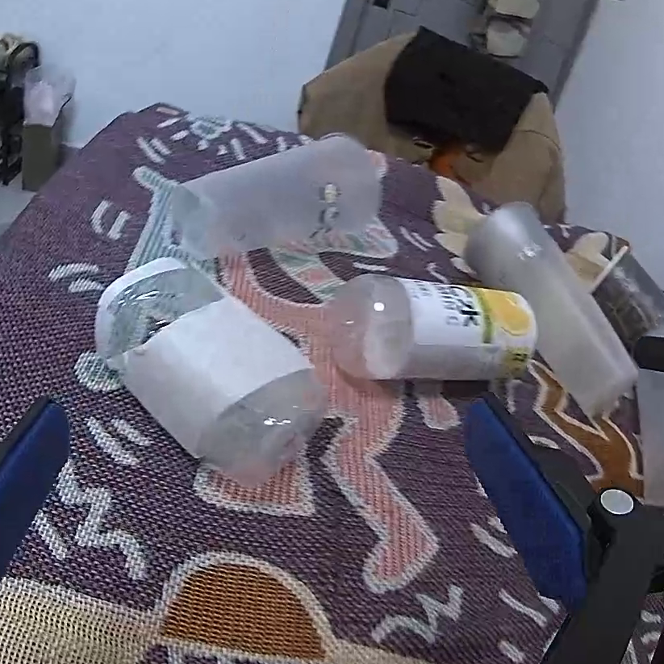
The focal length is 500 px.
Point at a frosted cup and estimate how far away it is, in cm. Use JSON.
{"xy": [315, 190], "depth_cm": 36.8}
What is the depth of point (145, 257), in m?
0.34
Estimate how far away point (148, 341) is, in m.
0.21
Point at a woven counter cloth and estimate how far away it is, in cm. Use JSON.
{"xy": [346, 620], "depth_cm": 17.0}
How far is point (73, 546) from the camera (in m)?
0.17
